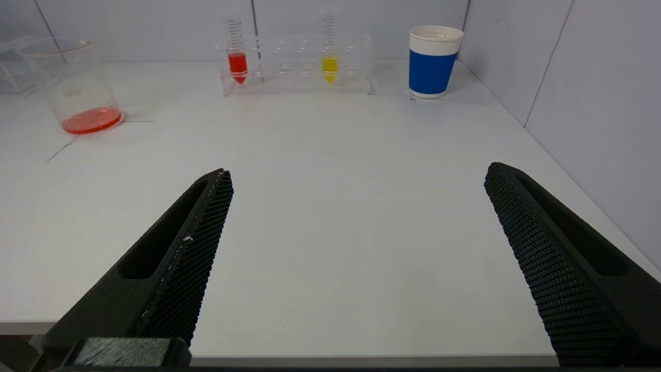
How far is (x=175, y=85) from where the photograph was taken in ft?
1.88

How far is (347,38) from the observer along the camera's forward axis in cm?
65.0

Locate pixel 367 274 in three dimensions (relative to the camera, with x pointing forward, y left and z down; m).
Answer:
(0.259, -0.027, 0.064)

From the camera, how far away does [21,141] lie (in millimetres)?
425

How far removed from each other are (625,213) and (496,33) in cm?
34.8

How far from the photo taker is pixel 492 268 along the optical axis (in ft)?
0.86

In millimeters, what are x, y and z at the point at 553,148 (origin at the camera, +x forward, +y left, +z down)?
(386, -256, -48)

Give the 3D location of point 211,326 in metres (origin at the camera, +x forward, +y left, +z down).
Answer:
(0.225, 0.081, 0.092)

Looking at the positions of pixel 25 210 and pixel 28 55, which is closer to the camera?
pixel 25 210

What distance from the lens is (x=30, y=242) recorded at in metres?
0.29

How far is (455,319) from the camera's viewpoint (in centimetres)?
22.8

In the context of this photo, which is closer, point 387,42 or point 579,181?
point 579,181

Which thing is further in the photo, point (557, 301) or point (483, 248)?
point (483, 248)

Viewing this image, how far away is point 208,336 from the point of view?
22.0 cm

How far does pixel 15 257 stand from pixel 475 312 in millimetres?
364

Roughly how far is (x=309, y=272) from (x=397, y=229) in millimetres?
89

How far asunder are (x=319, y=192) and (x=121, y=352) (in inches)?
11.08

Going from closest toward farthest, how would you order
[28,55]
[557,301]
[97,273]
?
[557,301] < [97,273] < [28,55]

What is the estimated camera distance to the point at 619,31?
11.59 inches

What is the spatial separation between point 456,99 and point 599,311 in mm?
494

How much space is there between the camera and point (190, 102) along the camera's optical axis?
1.684ft

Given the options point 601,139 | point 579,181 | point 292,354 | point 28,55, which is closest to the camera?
point 292,354

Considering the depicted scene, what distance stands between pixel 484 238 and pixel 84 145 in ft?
1.53
